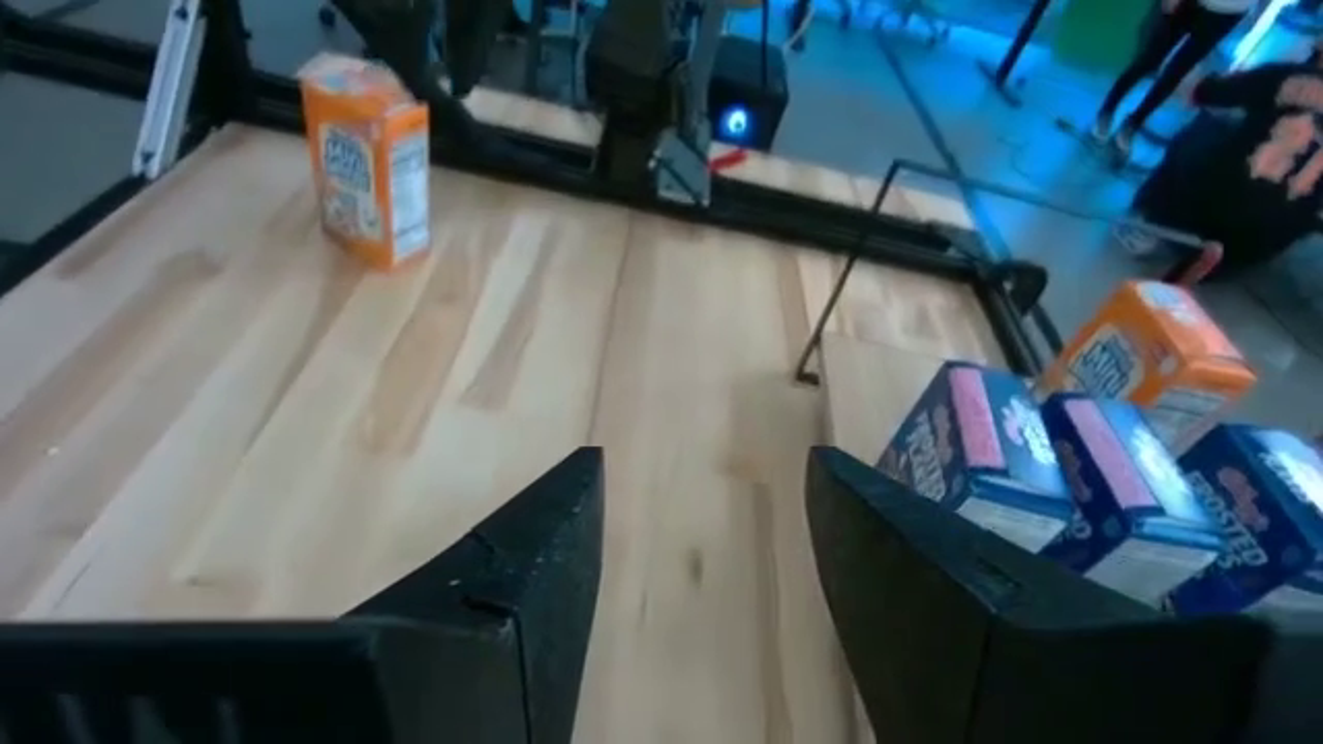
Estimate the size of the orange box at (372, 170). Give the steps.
Physical size: about 14.5 cm
Edges: (358, 59), (385, 266)
Size in pixels = sqrt((385 - 358)^2 + (266 - 59)^2) = 209 px
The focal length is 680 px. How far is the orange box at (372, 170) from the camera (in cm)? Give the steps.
Depth = focal length * physical size / size in pixels = 680 * 14.5 / 209 = 47.2 cm
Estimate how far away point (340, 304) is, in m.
0.47
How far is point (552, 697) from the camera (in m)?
0.07
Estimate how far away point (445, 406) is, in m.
0.43
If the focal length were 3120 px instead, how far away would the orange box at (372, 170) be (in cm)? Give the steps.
Depth = focal length * physical size / size in pixels = 3120 * 14.5 / 209 = 216.5 cm
